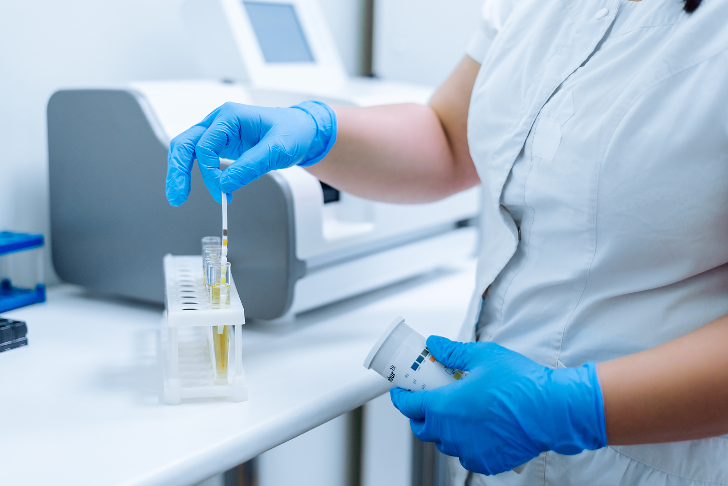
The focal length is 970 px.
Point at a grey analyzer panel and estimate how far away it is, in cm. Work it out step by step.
Position in the image: (140, 211)
Opposite edges: (48, 152), (293, 283)
Size in pixels = sqrt((293 - 48)^2 + (283 - 152)^2) = 278 px
True size: about 33.7 cm
Depth = focal length * true size / size in pixels = 970 * 33.7 / 278 = 117.6 cm
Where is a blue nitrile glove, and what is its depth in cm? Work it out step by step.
Position in the image: (505, 407)
Opposite edges: (391, 400), (603, 415)
Size in pixels = sqrt((603 - 391)^2 + (415 - 400)^2) = 213 px
True size: about 18.6 cm
Depth = focal length * true size / size in pixels = 970 * 18.6 / 213 = 84.7 cm
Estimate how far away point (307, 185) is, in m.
1.125
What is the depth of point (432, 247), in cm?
140.3
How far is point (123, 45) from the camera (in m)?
1.391
